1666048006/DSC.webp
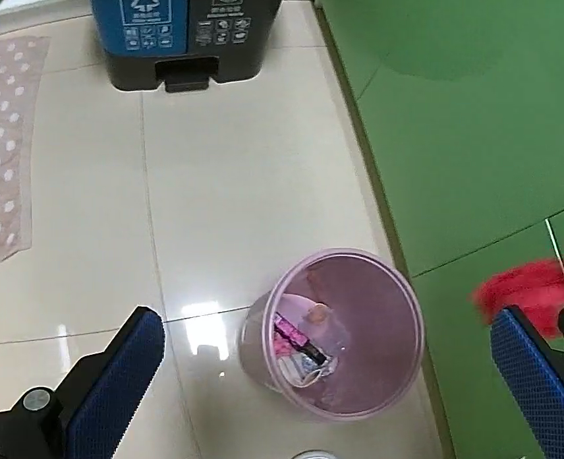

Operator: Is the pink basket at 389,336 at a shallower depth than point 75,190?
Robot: yes
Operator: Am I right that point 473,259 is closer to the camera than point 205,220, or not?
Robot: yes
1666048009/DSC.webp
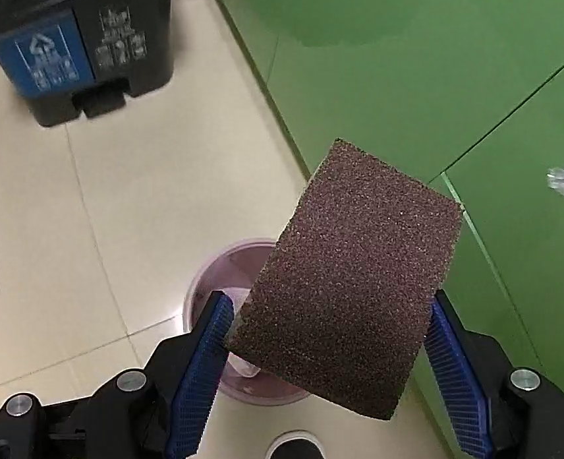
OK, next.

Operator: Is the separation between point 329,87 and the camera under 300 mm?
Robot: no
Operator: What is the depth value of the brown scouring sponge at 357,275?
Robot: Looking through the camera, the brown scouring sponge at 357,275 is about 105 mm away.
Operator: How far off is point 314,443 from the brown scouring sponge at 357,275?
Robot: The direct distance between the brown scouring sponge at 357,275 and point 314,443 works out to 718 mm.
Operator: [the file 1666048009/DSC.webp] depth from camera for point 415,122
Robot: The depth of point 415,122 is 438 mm.
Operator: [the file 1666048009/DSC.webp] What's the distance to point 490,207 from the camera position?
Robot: The distance from the camera to point 490,207 is 377 mm.
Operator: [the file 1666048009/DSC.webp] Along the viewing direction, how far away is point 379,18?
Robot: The distance from the camera to point 379,18 comes out to 414 mm.
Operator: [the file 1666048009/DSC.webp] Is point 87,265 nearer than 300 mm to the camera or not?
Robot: no
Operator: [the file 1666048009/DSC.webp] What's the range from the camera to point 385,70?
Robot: The range from the camera to point 385,70 is 447 mm.
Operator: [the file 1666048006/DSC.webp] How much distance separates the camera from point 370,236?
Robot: Measured from the camera, point 370,236 is 824 mm away.
